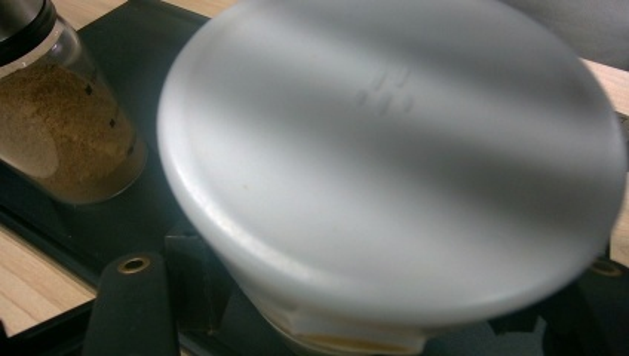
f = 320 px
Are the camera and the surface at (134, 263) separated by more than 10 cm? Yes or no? no
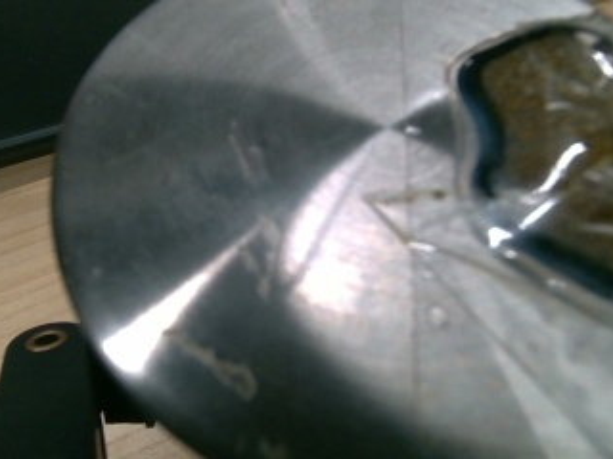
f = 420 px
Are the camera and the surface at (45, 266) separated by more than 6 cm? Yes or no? yes
